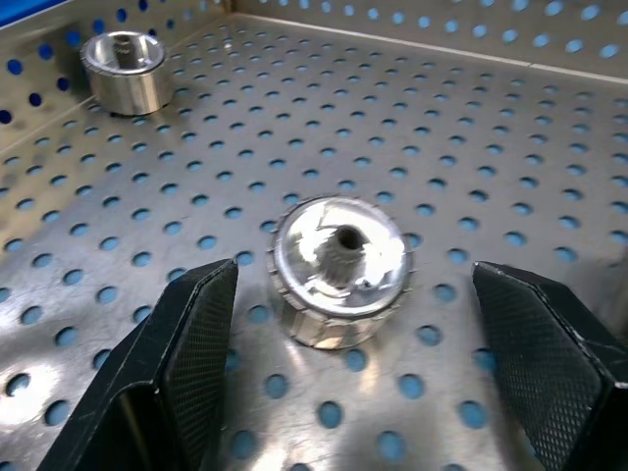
[request] Distance from camera to the metal roller at pixel <340, 267>: does it exceed 0.18 m? Write 1 for yes and 0 for no.
[reply] 0
[request] What's the distance from my viewpoint to the spot at <273, 405> in m? A rough figure will do.
[reply] 0.10 m.
[request] Between the spot at <90, 70> and the spot at <408, 416>, what's the distance in m? A rough figure will do.
[reply] 0.18 m.
[request] Can you measure the spot at <148, 296> to the metal roller at pixel <340, 267> in m? A rough figure will do.
[reply] 0.06 m.
[request] The spot at <148, 296> is less than 0.3 m from camera, true? Write 1 for yes and 0 for no.
[reply] 1
[request] How far does the camera sit from the spot at <496, 63> in m? A rough figure will do.
[reply] 0.20 m.
